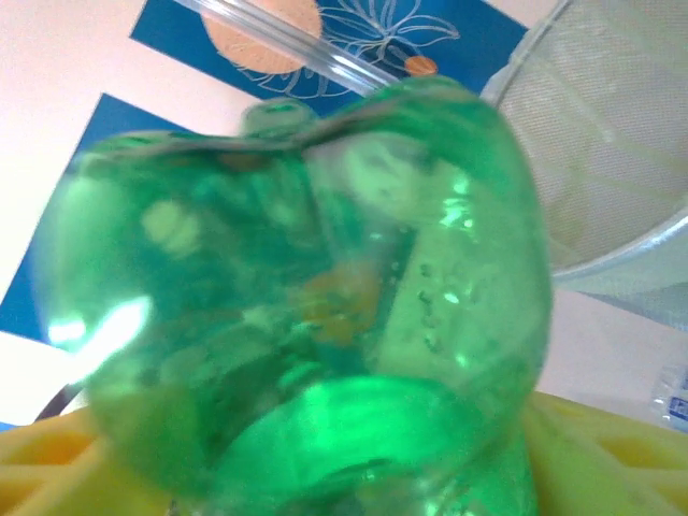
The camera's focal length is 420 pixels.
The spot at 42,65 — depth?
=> approx. 67.2 cm
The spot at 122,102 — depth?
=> approx. 70.4 cm
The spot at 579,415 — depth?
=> approx. 7.8 cm
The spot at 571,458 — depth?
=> approx. 6.5 cm
